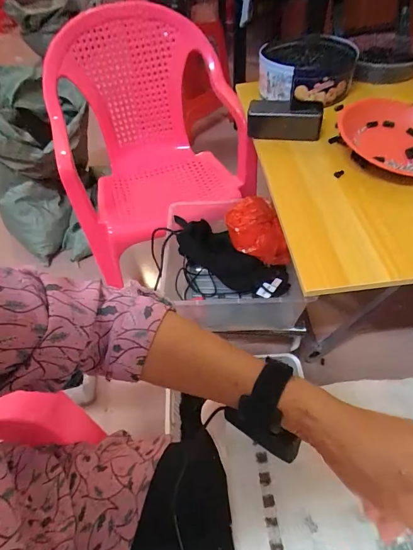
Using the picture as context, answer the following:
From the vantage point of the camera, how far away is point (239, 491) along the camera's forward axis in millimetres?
334

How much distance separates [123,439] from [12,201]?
947 millimetres

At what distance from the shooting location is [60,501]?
1.240ft

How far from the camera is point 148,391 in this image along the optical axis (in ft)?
2.901

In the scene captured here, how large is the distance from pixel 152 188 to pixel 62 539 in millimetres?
852

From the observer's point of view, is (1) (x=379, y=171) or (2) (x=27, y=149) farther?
(2) (x=27, y=149)

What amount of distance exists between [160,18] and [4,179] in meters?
0.642

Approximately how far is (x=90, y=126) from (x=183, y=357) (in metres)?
1.213

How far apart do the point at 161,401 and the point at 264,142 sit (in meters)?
0.651

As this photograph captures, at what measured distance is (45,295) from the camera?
0.880 feet

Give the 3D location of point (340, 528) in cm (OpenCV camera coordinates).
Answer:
(11.7, 22.0, 30.4)

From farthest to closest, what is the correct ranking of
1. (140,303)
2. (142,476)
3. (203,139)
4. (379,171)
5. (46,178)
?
(203,139)
(46,178)
(379,171)
(142,476)
(140,303)

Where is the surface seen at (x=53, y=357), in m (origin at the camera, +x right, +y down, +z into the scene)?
(-0.117, 0.063, 0.267)

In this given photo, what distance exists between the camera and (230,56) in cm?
209.7

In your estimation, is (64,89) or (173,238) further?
(64,89)

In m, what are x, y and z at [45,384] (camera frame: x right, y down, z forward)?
(-0.138, 0.094, 0.300)

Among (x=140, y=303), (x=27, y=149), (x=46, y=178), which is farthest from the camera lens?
(x=46, y=178)

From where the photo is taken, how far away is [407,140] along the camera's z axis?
608mm

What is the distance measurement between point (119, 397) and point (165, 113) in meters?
0.801

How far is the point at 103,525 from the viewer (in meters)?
0.380

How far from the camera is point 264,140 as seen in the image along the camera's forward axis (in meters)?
0.645

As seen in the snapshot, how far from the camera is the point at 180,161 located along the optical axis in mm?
1008

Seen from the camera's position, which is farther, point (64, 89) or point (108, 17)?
point (64, 89)
